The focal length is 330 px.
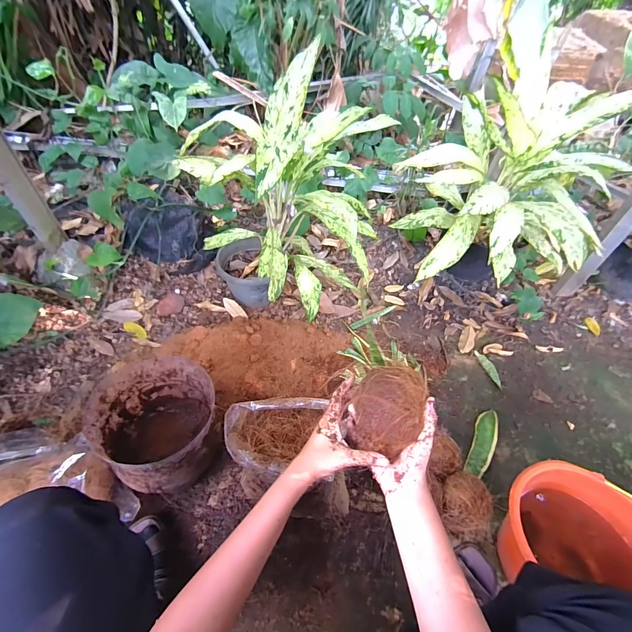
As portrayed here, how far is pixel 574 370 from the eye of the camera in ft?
3.457

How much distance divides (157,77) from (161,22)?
1186mm

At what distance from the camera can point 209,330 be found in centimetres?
105.0

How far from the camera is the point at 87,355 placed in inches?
39.43

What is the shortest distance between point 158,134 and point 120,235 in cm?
59.4

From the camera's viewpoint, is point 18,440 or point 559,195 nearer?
point 18,440

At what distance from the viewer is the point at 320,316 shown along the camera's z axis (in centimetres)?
119.1

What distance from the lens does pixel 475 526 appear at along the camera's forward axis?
683mm

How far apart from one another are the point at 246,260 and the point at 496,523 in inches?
40.95

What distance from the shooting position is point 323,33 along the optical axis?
130.2cm

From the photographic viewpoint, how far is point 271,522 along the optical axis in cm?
39.6

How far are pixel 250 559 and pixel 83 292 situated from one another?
933 mm

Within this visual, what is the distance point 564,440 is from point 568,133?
0.804 meters

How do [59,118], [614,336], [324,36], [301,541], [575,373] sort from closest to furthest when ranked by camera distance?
[301,541] < [575,373] < [614,336] < [324,36] < [59,118]

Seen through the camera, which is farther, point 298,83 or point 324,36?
point 324,36

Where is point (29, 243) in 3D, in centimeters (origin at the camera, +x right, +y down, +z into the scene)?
(-96.2, -24.4, 108.8)

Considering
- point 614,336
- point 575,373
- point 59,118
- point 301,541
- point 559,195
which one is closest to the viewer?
point 301,541

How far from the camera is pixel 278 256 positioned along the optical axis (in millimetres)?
840

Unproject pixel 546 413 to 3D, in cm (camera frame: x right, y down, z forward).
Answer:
(66.5, 28.2, 95.0)

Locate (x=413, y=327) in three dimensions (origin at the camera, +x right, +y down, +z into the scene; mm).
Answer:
(350, 41, 1183)

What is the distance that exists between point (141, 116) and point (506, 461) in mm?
1862

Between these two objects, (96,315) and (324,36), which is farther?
(324,36)

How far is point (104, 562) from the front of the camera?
0.344 metres
